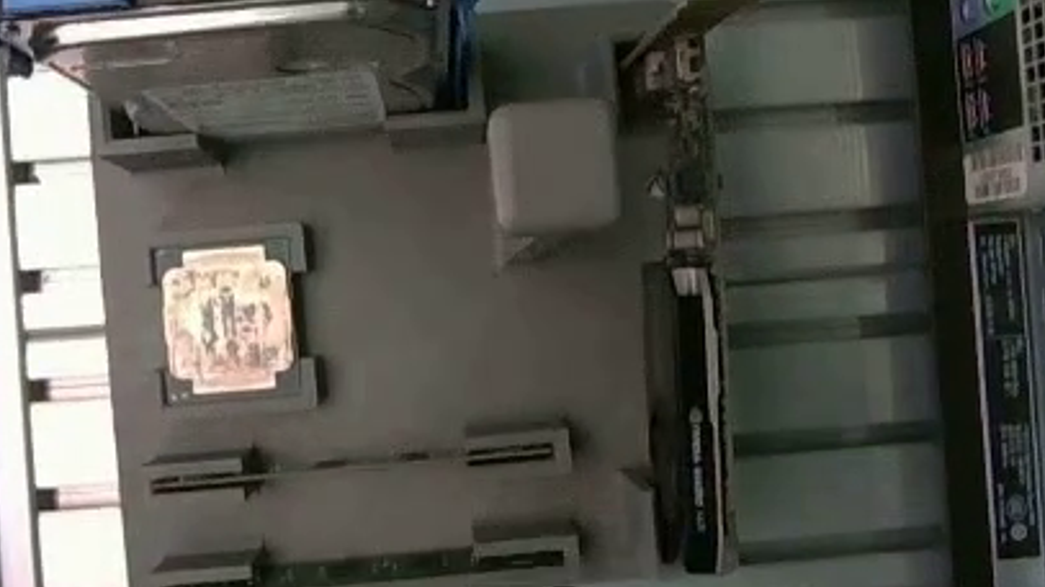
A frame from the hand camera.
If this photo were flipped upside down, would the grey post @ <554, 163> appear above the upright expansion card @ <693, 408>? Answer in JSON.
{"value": "no"}

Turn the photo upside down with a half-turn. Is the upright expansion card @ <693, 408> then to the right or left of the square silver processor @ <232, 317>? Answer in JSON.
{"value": "left"}

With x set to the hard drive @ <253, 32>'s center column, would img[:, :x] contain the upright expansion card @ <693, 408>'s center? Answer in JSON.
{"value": "no"}

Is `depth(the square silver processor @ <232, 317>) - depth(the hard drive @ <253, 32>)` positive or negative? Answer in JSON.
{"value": "positive"}

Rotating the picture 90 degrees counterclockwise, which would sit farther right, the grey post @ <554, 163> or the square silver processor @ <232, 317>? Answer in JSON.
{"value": "the square silver processor"}

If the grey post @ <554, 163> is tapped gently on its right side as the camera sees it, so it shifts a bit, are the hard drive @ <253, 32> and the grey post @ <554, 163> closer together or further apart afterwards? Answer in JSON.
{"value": "closer together"}

